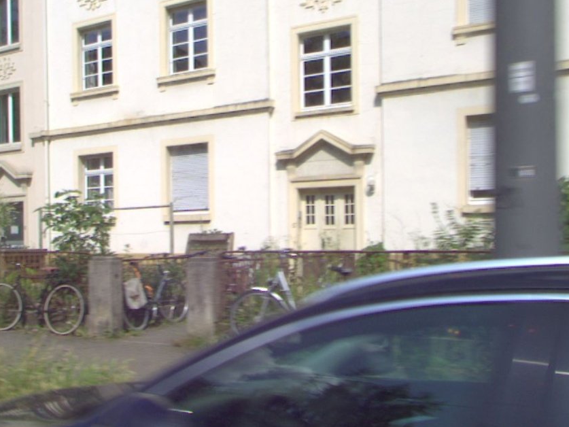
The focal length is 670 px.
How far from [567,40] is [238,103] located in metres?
12.0

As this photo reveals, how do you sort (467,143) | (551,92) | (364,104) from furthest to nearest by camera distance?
(364,104) > (467,143) > (551,92)

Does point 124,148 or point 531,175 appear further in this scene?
point 124,148

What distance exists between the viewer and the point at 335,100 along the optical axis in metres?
17.2

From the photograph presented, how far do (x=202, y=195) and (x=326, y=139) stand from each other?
3399mm

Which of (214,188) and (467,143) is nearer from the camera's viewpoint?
(467,143)

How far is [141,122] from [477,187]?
26.1ft

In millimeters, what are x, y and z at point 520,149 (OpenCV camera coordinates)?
(1145, -299, 3443)

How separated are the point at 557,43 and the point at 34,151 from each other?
1681 centimetres

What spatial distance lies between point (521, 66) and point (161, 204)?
43.4 feet

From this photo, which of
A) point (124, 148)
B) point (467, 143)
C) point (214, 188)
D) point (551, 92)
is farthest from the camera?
point (124, 148)

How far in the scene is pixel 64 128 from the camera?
17.4 metres

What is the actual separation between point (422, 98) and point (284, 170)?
3200mm

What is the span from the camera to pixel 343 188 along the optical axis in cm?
1423

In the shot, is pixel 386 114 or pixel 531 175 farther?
pixel 386 114

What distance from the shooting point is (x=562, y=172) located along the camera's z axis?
11.2 feet

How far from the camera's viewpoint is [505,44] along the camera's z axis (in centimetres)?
351

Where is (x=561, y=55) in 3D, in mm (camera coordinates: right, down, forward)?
(1324, -731, 3439)

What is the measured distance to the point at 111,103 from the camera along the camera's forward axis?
16744mm

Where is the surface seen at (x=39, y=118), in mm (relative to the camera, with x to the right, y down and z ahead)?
(-6762, -2519, 17885)

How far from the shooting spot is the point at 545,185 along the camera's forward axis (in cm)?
340

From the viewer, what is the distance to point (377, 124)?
13807 millimetres

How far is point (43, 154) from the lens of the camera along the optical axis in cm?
1781
